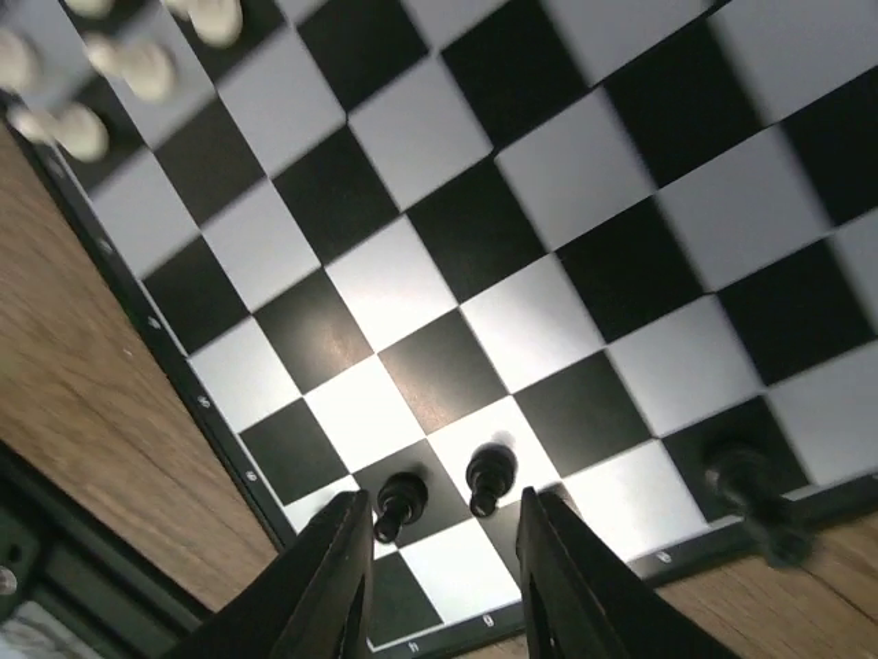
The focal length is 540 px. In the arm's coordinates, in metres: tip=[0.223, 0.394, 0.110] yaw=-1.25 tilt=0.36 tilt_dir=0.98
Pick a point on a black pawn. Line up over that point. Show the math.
Black pawn: pixel (491, 467)
Where the gripper would land: (497, 404)
Gap right in the picture ~ -0.001 m
Gap up in the picture ~ -0.019 m
Picture right, in the arm's axes = (cos(yaw), sin(yaw)) = (cos(-1.25), sin(-1.25)) = (0.315, -0.949)
Picture up, in the arm's axes = (-sin(yaw), cos(yaw)) = (0.949, 0.315)
Move = gap right * picture right + gap up * picture up = -0.001 * (0.315, -0.949) + (-0.019) * (0.949, 0.315) = (-0.018, -0.005) m
New position = tip + move = (0.223, 0.394) + (-0.018, -0.005) = (0.205, 0.389) m
Distance to move = sqrt((-0.018)**2 + (-0.005)**2) = 0.019 m
Lined up before moving (within 0.02 m)? 0.019 < 0.02, so yes
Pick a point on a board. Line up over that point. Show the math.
Board: pixel (406, 234)
Where the gripper would land: (497, 404)
Gap right in the picture ~ -0.028 m
Gap up in the picture ~ 0.052 m
Picture right, in the arm's axes = (cos(yaw), sin(yaw)) = (cos(-1.25), sin(-1.25)) = (0.315, -0.949)
Picture up, in the arm's axes = (-sin(yaw), cos(yaw)) = (0.949, 0.315)
Move = gap right * picture right + gap up * picture up = -0.028 * (0.315, -0.949) + 0.052 * (0.949, 0.315) = (0.041, 0.043) m
New position = tip + move = (0.223, 0.394) + (0.041, 0.043) = (0.264, 0.437) m
Distance to move = sqrt(0.041**2 + 0.043**2) = 0.059 m
Lined up before moving (within 0.02 m)? 0.059 >= 0.02, so no
